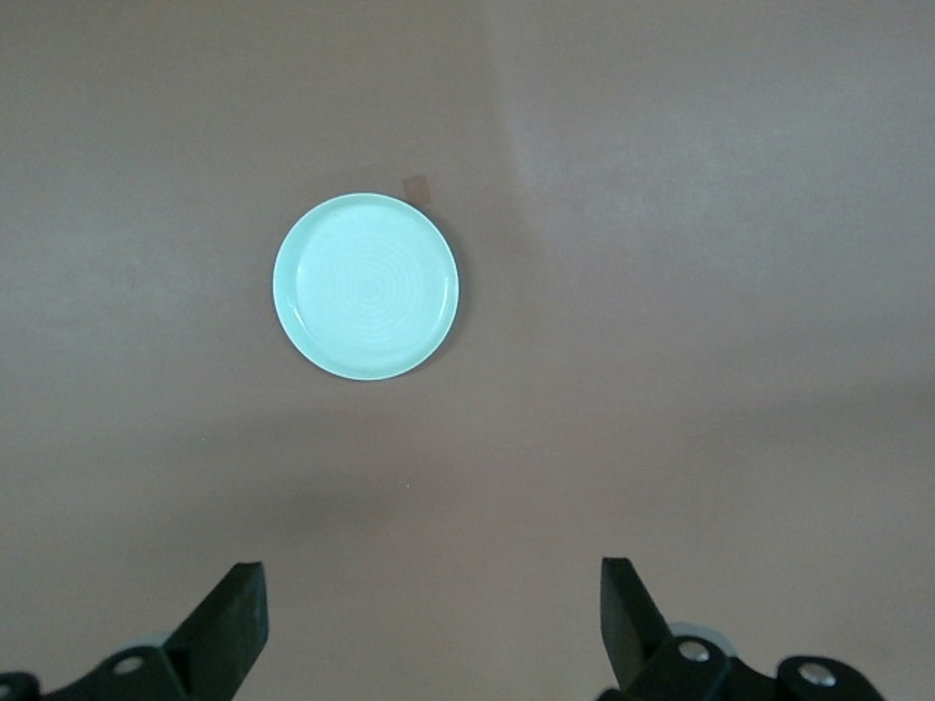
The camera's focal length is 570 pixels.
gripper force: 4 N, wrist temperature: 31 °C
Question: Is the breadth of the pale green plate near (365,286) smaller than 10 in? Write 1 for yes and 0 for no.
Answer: 1

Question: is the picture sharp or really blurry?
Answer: fairly sharp

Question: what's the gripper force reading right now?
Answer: the gripper force reads 4 N.

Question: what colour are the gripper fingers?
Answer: the gripper fingers are black.

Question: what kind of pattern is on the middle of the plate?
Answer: it has faint concentric rings.

